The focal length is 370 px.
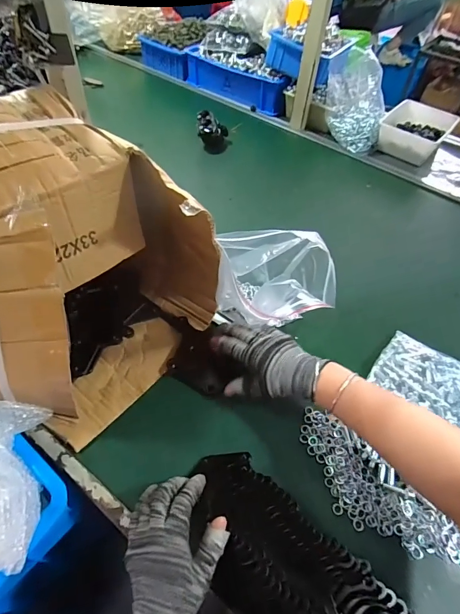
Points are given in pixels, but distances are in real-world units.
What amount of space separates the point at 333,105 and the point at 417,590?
1.02m

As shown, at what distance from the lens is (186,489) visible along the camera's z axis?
0.41 m

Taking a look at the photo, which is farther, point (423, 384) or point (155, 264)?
point (155, 264)

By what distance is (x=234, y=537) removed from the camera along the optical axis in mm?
397

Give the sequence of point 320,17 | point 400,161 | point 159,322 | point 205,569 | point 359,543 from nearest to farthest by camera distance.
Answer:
point 205,569, point 359,543, point 159,322, point 320,17, point 400,161

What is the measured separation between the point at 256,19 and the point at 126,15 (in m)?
0.58

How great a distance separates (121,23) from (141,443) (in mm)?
1447

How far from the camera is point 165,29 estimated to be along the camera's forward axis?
4.061 ft

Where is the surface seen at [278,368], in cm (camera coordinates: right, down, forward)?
(6.1, 7.6, 46.4)

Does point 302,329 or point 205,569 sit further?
point 302,329

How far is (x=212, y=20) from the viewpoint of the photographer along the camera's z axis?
3.566 feet

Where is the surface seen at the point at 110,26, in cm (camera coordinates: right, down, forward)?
(-41.7, -97.8, 129.7)

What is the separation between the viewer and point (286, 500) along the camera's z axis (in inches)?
16.06

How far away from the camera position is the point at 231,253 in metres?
0.52

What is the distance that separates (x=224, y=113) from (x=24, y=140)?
0.87m

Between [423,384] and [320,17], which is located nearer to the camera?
[423,384]

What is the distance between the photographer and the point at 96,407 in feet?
1.64

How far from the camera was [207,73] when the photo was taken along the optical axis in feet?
3.74

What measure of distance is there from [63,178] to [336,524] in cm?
48.4

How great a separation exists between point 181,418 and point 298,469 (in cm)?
16.5

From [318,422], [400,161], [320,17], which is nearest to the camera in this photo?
[318,422]

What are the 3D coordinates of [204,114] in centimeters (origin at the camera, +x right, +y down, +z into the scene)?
(-6.6, -50.0, 96.7)

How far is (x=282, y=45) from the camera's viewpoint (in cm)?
96.6
